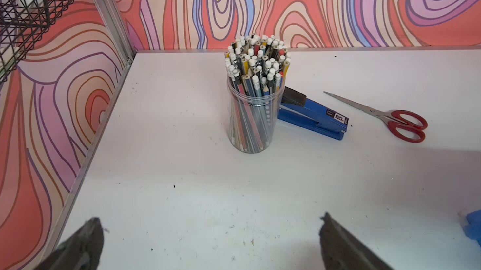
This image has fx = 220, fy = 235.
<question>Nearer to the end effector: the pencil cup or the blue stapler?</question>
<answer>The pencil cup.</answer>
